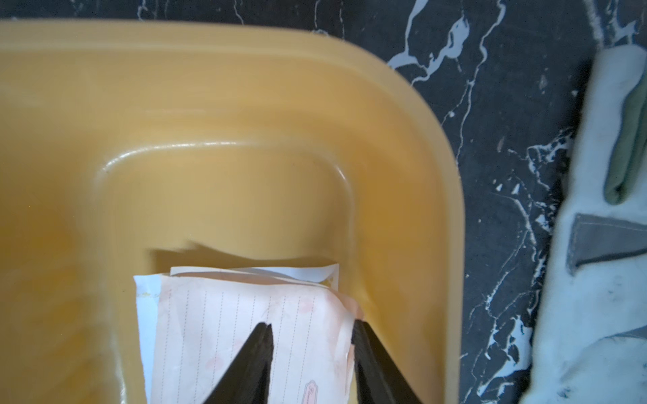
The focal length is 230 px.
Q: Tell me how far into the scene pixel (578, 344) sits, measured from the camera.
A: 0.151 metres
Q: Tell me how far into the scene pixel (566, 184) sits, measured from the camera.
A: 0.143 metres
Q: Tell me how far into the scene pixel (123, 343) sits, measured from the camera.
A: 0.116 metres
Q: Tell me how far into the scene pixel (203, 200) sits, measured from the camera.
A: 0.111 metres
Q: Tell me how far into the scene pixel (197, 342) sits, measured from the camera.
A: 0.119 metres
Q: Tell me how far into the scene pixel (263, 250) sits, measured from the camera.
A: 0.118 metres
